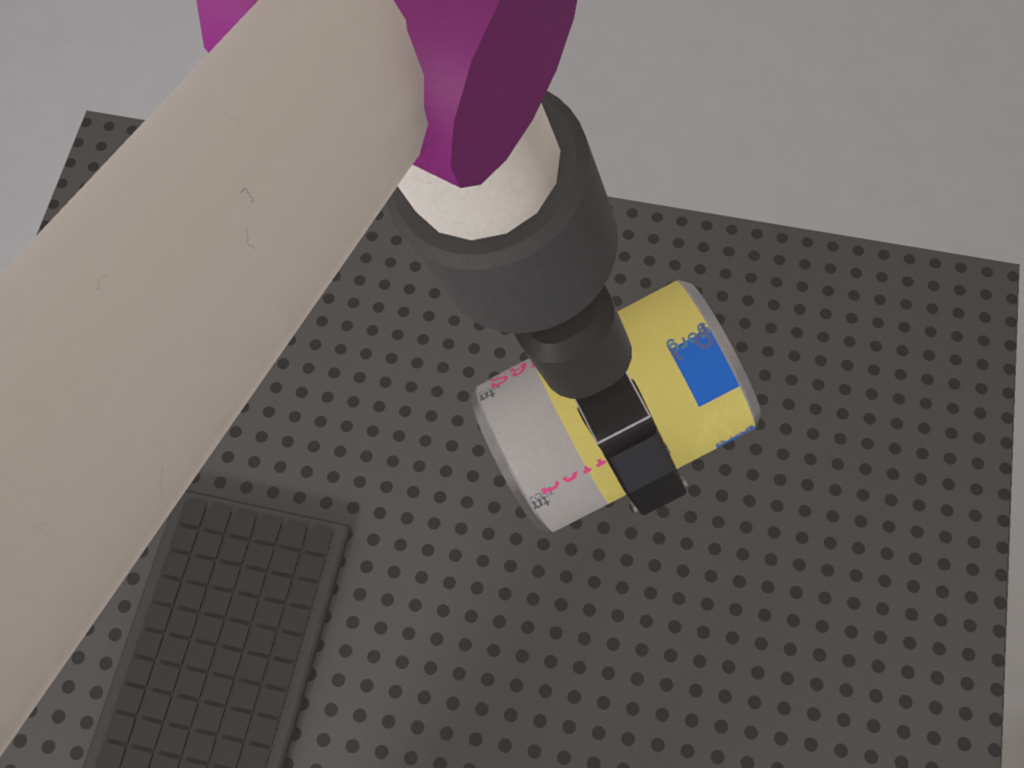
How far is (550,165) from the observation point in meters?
0.29

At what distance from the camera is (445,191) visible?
27.8 cm

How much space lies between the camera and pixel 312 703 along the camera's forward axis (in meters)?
0.80

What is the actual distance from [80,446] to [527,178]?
156 mm

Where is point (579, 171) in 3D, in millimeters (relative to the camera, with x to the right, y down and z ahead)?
(18, -56, 303)

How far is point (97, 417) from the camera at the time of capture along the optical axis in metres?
0.16

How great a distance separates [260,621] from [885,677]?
1.429 feet

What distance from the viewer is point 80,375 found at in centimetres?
16.0

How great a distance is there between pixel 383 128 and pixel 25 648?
0.352 ft

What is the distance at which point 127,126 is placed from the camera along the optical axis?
97.7cm

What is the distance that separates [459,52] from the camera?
21.4cm

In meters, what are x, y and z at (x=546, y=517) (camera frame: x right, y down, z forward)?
(0.015, 0.057, 0.495)

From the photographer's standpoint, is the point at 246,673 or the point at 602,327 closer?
the point at 602,327

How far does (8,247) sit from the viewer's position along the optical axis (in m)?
1.76

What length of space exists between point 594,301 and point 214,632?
0.54m

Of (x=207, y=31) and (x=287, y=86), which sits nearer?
(x=287, y=86)

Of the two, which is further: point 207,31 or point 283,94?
point 207,31

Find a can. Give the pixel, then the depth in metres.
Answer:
[671,383], 0.478 metres
